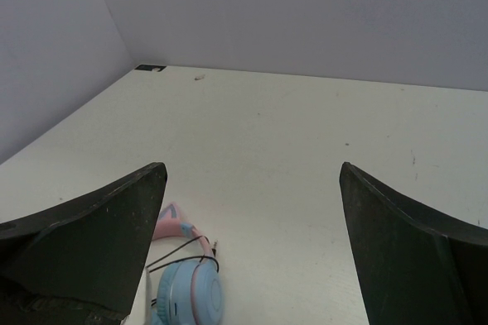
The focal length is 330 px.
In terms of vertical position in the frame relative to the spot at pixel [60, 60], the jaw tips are further down.
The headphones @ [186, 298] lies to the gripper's left.
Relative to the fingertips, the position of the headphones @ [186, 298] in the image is lower.
